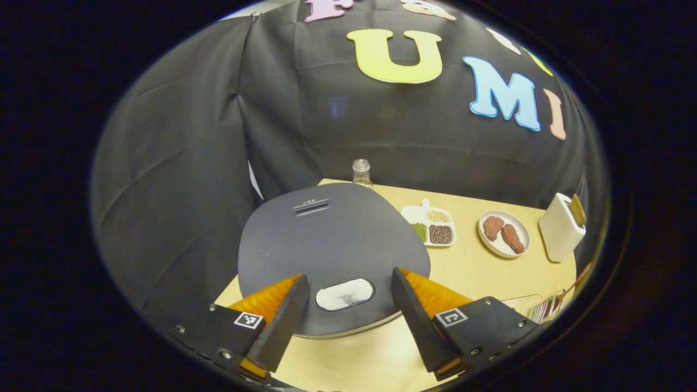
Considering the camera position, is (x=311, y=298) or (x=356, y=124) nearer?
(x=311, y=298)

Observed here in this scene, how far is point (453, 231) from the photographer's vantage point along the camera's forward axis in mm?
423

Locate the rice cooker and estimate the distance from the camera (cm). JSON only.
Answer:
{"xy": [332, 245], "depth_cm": 20.4}

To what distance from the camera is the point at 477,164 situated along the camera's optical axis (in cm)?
52.8

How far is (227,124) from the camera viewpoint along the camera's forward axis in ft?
1.804

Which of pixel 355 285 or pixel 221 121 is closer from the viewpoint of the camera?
pixel 355 285

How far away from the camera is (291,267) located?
0.590 feet

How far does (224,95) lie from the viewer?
18.52 inches

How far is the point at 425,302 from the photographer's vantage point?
0.290ft

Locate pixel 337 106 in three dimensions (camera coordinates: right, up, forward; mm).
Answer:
(-47, 394, 555)

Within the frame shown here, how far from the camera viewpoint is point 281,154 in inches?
28.89

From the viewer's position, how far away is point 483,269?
311 mm

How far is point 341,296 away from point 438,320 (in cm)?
11.1

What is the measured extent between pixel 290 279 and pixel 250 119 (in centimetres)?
80.2

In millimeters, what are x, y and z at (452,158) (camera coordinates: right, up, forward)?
(383, 183, 555)

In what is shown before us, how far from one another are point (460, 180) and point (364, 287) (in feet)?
2.107

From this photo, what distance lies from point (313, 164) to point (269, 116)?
328mm

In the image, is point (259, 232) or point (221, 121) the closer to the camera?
point (259, 232)
